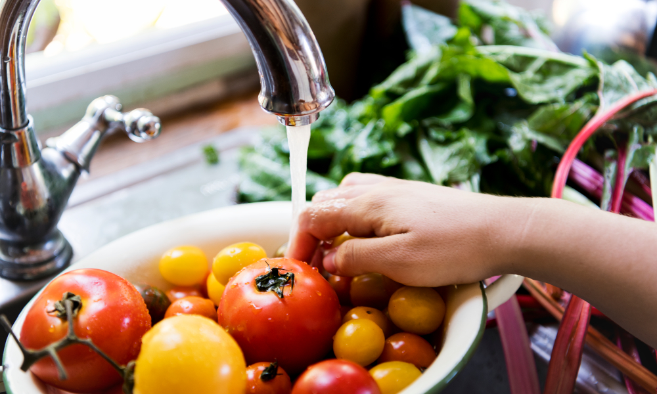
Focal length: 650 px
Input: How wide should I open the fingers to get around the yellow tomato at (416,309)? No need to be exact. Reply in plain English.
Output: About 3 centimetres across.
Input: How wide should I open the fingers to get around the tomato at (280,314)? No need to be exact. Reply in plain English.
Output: About 7 centimetres across.
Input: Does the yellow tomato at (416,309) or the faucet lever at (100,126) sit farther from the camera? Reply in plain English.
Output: The faucet lever is the farther one.
